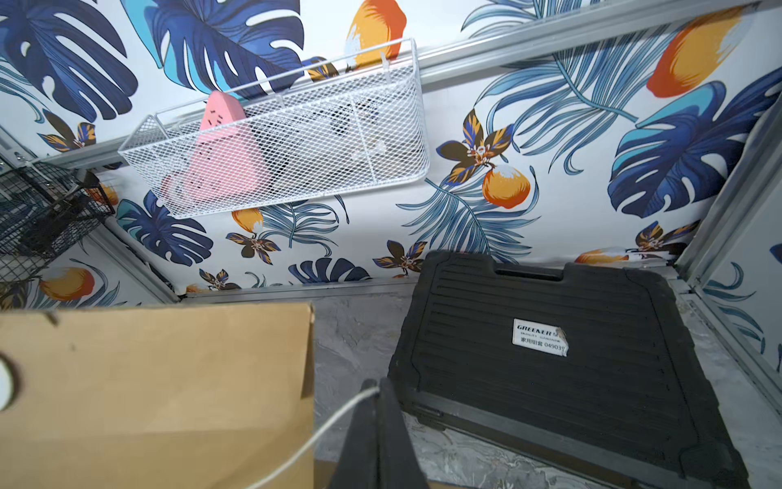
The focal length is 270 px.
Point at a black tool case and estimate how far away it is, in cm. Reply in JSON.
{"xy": [612, 411], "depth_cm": 31.6}
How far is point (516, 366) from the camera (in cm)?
37.6
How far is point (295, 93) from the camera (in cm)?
37.9
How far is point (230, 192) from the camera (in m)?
0.37
